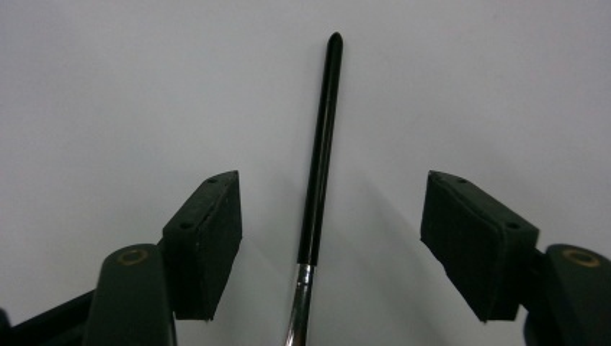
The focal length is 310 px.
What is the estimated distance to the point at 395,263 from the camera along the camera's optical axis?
0.388ft

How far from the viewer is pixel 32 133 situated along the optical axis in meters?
0.121

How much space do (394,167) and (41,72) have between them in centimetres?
15.1

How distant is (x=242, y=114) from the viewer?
131 mm

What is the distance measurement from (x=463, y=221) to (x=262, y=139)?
8.1 centimetres

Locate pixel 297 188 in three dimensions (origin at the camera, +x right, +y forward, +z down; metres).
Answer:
(-0.003, 0.124, 0.006)

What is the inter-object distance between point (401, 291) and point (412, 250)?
16mm

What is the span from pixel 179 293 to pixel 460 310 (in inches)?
3.96

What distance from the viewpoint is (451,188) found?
0.083m

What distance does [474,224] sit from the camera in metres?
0.072

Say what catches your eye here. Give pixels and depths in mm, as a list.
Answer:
- brush (322, 152): 125 mm

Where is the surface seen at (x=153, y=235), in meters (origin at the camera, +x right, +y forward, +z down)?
(-0.055, 0.113, 0.023)

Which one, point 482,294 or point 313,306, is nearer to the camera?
point 482,294

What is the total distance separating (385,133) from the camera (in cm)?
13.4

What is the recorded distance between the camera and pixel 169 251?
63 millimetres

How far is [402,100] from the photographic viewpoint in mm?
140

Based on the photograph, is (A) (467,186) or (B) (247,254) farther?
(B) (247,254)

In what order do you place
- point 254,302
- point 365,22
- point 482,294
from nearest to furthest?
point 482,294 < point 254,302 < point 365,22
